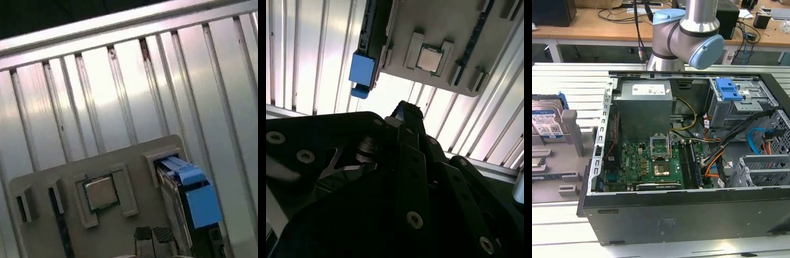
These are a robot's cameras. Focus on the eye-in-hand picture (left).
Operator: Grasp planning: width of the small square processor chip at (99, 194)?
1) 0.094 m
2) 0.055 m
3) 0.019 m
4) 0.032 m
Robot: 4
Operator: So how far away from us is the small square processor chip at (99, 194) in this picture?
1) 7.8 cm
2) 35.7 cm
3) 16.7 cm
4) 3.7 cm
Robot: 2
